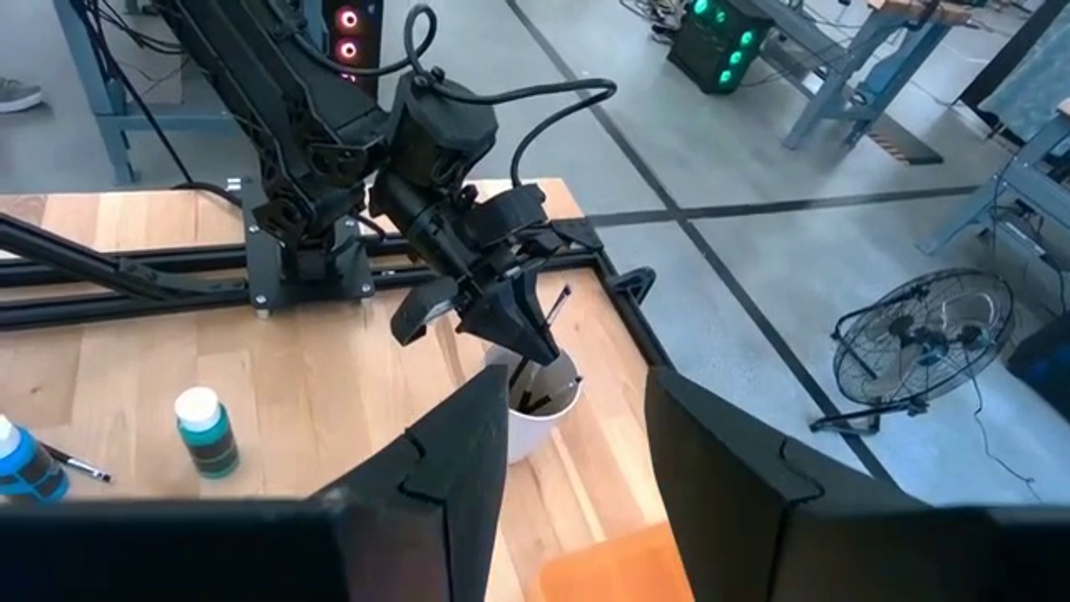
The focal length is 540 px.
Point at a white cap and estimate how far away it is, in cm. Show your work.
Position in the image: (198, 412)
Edges: (197, 387), (197, 430)
Size in the image = 430 - 387 = 43 px
Actual size ≈ 3.2 cm
Distance from the camera = focal length × actual size / size in the image = 540 × 3.2 / 43 = 40.2 cm
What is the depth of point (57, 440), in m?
0.446
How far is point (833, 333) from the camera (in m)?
2.117
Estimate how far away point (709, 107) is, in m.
3.239
